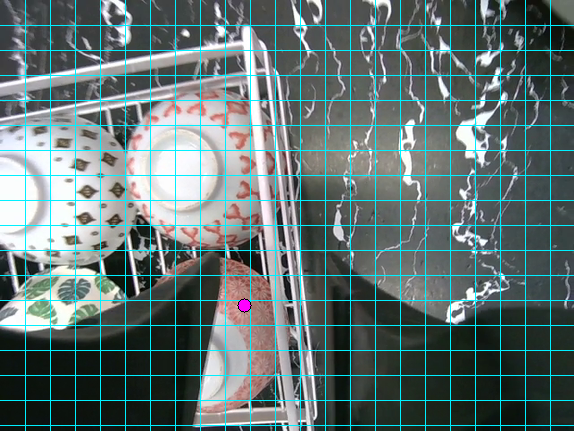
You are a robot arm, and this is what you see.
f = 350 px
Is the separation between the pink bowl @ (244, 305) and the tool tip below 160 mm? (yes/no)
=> yes
